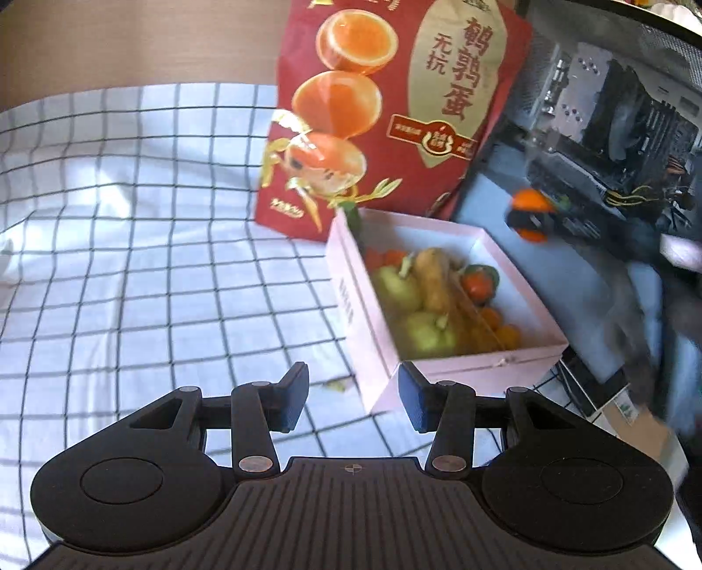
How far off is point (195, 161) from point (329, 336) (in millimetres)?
265

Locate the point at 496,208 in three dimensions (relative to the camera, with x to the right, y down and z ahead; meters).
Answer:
(0.190, -0.107, 0.394)

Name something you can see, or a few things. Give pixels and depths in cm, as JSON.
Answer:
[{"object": "checked cloth", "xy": [132, 241], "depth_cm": 29.6}]

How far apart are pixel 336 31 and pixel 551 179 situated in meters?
0.326

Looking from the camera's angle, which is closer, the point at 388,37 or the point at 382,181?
the point at 388,37

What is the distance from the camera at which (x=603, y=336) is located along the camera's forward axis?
26.7 centimetres

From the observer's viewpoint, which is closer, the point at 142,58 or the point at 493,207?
the point at 142,58

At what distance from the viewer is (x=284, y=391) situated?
9.9 cm

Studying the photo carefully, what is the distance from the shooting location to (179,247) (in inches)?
12.70

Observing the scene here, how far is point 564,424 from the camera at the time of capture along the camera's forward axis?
6.7 cm

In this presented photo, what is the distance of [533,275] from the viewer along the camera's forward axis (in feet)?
1.151

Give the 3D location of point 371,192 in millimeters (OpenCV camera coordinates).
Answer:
(22, -106, 348)

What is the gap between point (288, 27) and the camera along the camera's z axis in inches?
9.38

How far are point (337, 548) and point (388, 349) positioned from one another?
0.574ft

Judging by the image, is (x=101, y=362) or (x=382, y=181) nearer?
(x=101, y=362)

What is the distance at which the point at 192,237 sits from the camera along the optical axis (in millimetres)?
338

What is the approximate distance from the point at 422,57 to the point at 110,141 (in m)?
0.358

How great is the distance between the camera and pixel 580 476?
48mm
